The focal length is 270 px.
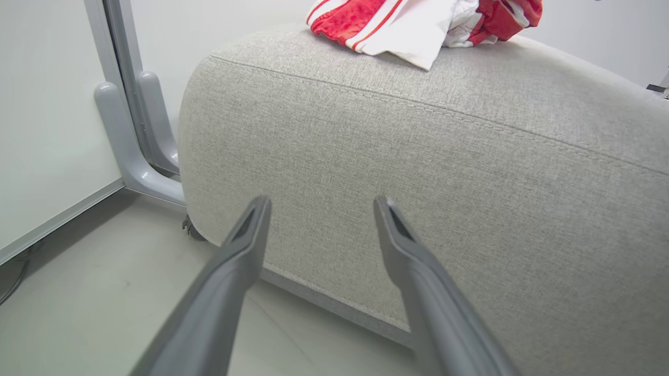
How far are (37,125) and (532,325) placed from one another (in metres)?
0.589

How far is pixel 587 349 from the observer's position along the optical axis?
0.207 m

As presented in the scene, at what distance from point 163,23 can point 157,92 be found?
0.119 m

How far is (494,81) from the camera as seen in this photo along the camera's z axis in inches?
8.24

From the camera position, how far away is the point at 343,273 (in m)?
0.273

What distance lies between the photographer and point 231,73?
0.247m

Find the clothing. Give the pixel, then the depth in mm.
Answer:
[364,14], 241 mm

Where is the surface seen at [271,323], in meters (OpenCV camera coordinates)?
(-0.091, 0.194, 0.389)

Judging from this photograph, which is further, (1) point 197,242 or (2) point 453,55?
(1) point 197,242

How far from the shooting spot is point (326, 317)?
0.405m

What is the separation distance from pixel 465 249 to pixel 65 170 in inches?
20.81

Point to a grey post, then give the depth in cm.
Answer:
(120, 121), 43.4 cm

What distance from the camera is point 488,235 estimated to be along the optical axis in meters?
0.198

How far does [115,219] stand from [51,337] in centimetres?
22.3

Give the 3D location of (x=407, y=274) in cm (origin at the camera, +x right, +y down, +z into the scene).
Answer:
(2.0, 2.3, 7.5)

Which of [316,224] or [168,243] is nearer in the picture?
[316,224]

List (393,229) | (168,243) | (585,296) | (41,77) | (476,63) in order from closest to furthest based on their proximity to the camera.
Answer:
(393,229), (585,296), (476,63), (41,77), (168,243)

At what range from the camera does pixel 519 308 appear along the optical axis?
0.698ft

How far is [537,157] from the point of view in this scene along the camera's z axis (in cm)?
18.0
